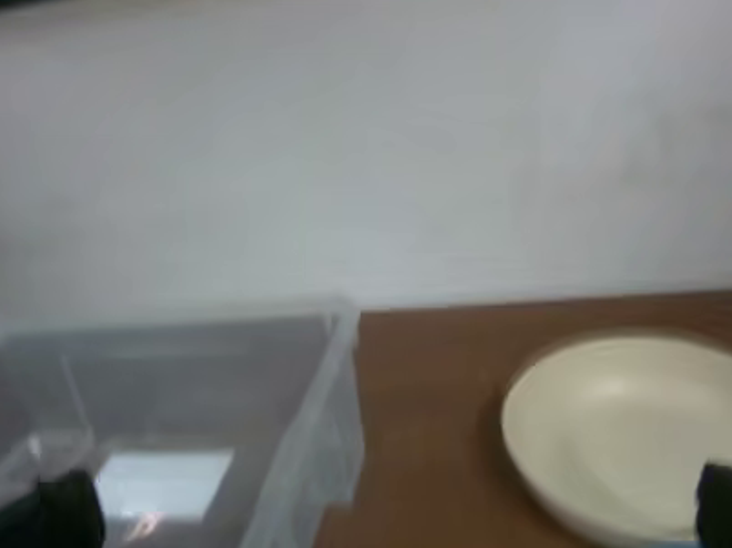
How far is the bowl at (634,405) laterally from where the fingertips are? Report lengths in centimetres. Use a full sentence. The lateral move that lines the hand up with the bowl at (634,405) is 19.9 centimetres to the right.
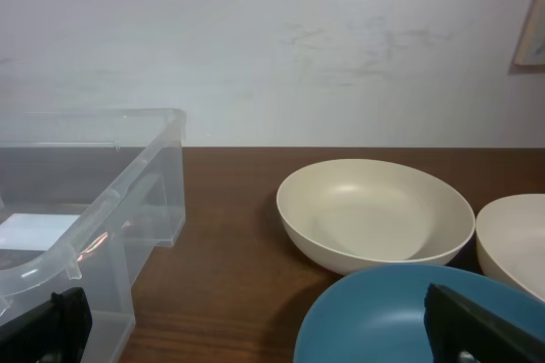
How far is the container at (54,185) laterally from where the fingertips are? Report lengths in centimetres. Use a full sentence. The lateral move that lines the hand up with the container at (54,185) is 26.4 centimetres to the left.
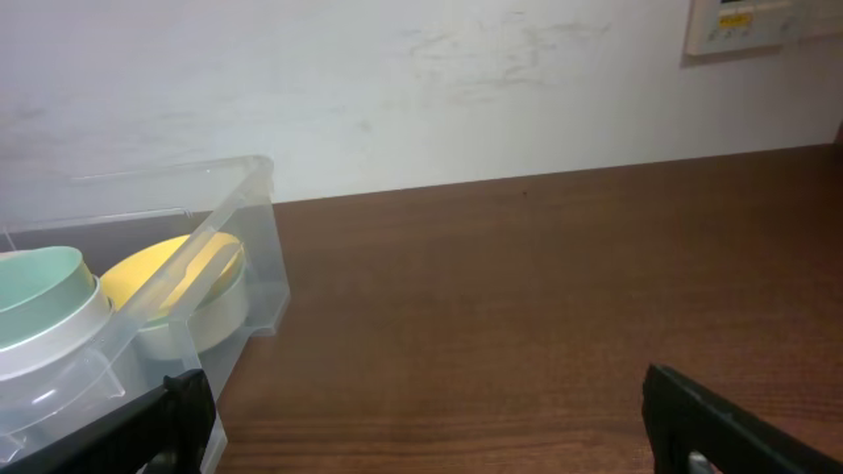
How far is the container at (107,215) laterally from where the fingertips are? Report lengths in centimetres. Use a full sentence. The lateral move that lines the hand up with the container at (107,215) is 29.9 centimetres to the left.
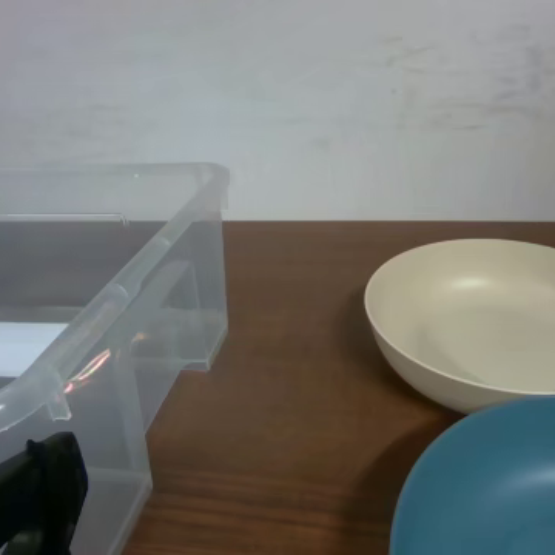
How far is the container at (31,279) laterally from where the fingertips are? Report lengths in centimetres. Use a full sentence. The lateral move that lines the hand up with the container at (31,279) is 26.4 centimetres to the left.
